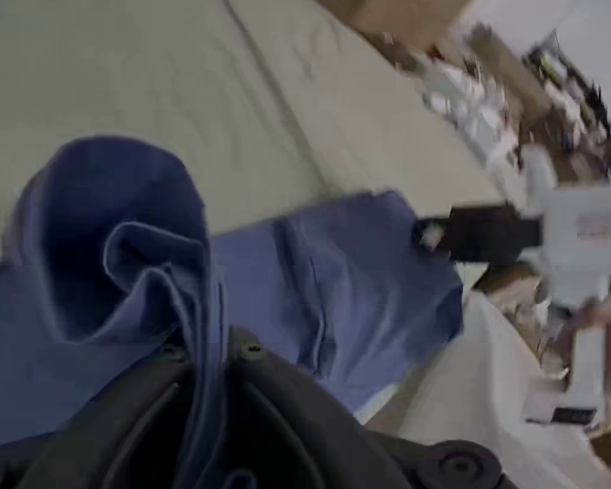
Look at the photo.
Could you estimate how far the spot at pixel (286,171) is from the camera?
33.7 centimetres

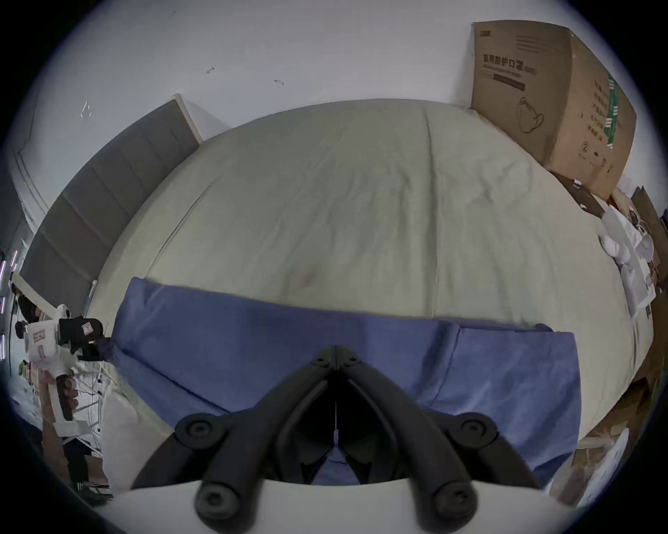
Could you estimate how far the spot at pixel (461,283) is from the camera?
17.9 centimetres

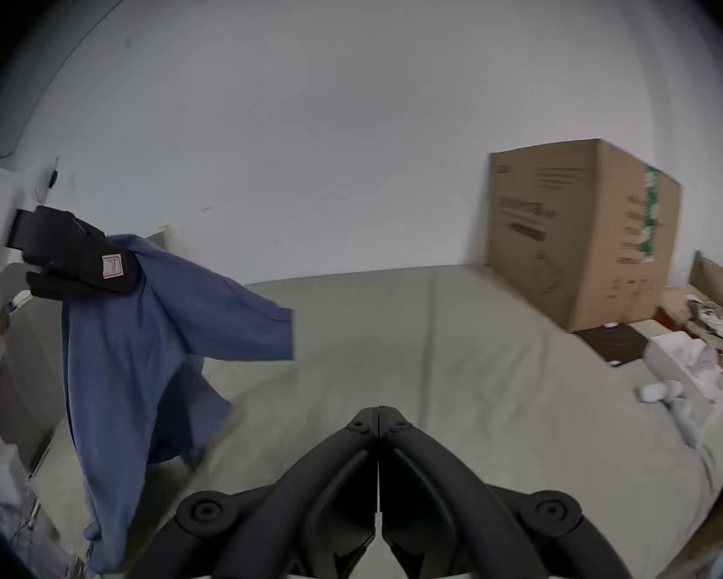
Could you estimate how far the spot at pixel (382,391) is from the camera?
42.2 centimetres

